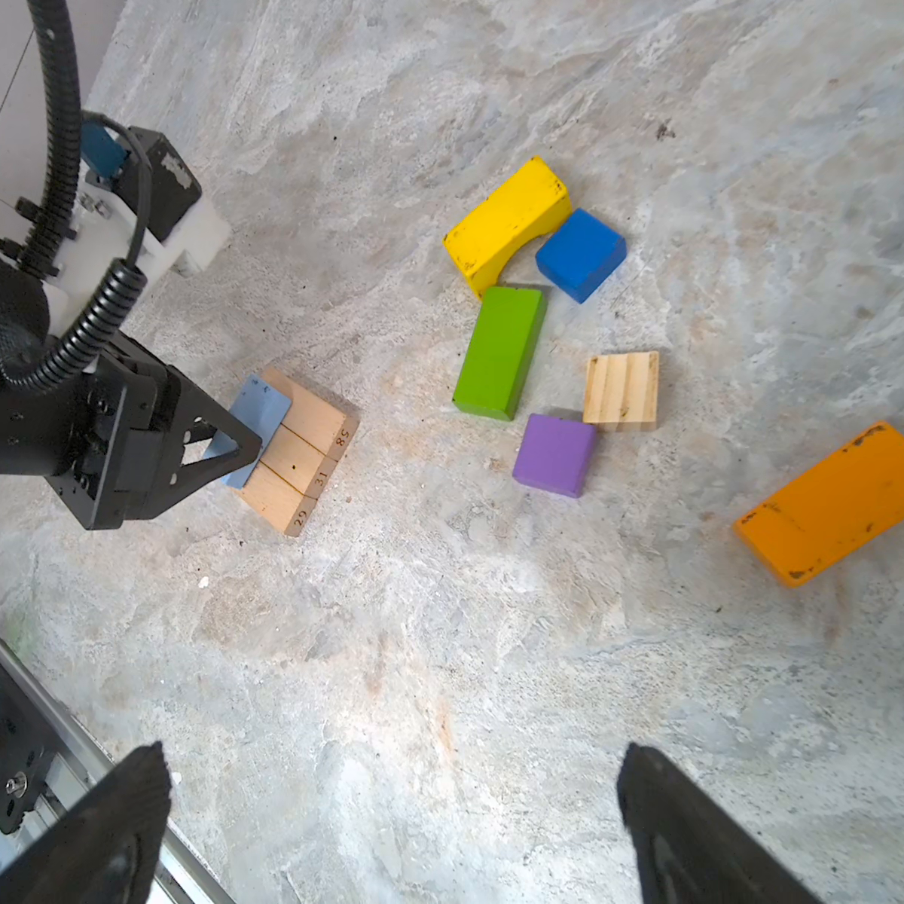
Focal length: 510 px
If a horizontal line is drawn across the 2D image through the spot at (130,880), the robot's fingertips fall above it.
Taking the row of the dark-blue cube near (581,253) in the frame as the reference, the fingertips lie below it.
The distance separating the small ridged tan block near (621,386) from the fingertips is 18.8 cm.
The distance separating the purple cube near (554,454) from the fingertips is 16.8 cm.
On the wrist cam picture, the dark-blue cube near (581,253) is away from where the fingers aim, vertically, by 7.3 cm up.
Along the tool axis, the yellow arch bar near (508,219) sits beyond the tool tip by 21.5 cm.
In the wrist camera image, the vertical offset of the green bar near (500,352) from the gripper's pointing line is 3.0 cm up.
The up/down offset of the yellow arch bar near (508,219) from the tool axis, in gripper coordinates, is 8.6 cm up.
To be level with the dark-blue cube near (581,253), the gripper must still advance 20.1 cm.
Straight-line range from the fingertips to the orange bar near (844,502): 19.0 cm.
